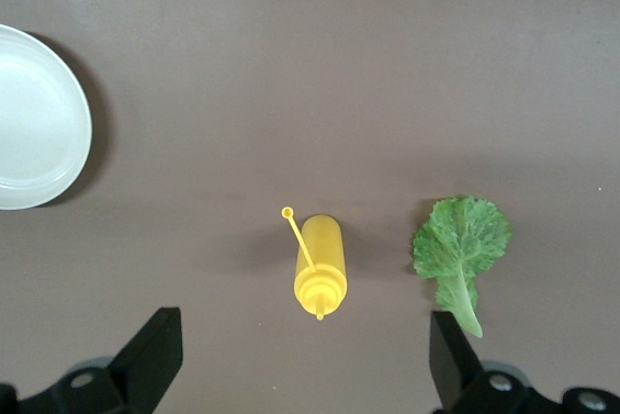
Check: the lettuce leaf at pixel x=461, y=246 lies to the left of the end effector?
No.
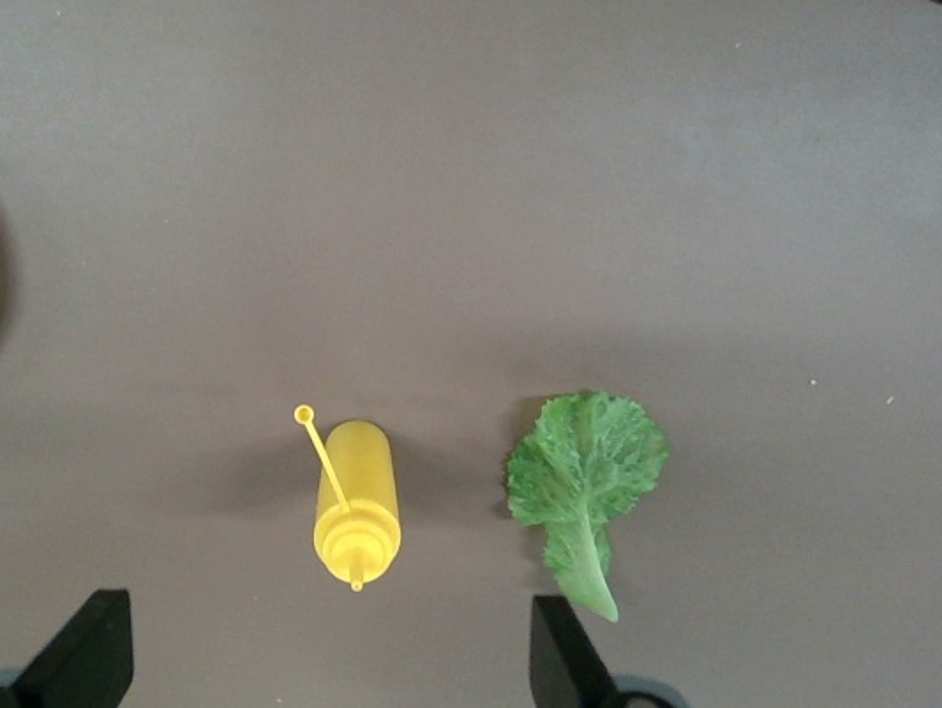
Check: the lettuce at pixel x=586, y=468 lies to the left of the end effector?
No.
